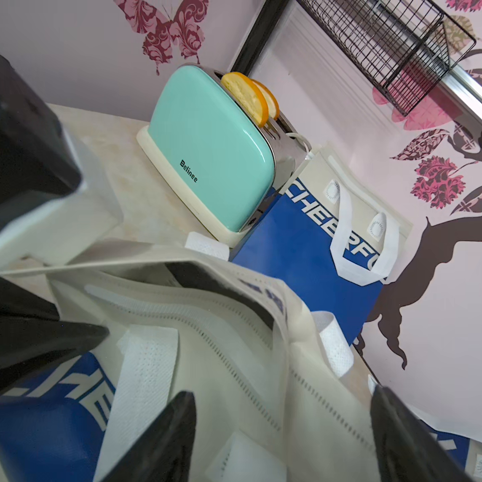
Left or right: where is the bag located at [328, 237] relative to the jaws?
The bag located at [328, 237] lies to the gripper's right.
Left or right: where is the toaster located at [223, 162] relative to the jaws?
The toaster located at [223, 162] lies to the gripper's left.
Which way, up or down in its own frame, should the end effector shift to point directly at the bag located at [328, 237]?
In the gripper's frame, pointing straight at the bag located at [328, 237] requires the gripper to move down.
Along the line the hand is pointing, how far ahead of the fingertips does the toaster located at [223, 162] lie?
The along-axis distance from the fingertips to the toaster located at [223, 162] works out to 15.8 inches.
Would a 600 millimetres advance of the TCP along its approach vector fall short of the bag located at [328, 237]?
No
